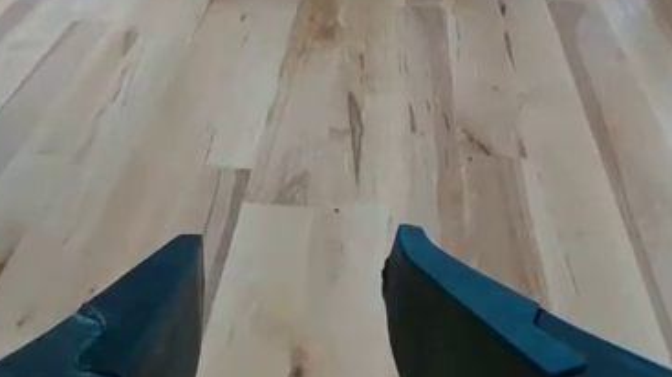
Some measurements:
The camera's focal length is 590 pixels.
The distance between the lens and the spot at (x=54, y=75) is 0.476 m.
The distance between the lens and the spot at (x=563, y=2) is 0.559 m.
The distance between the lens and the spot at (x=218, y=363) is 0.293 m.
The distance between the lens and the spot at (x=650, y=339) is 0.312 m.
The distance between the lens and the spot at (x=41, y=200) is 0.368 m.
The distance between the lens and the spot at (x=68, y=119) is 0.431 m.
